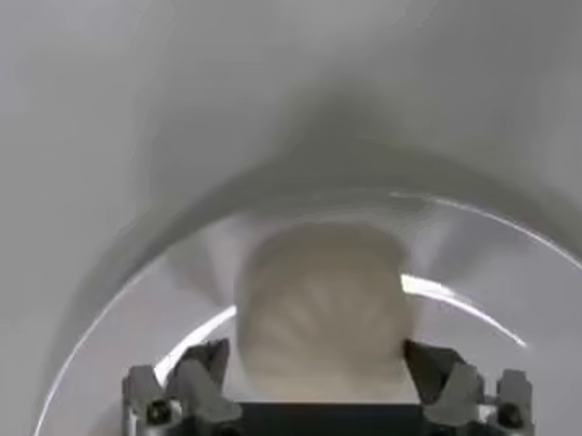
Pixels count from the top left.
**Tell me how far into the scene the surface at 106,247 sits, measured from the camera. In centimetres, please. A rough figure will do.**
About 26 cm.

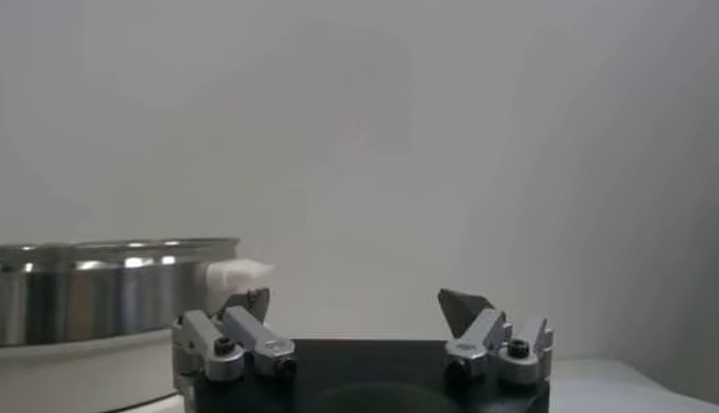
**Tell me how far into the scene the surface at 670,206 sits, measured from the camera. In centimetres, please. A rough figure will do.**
About 71 cm.

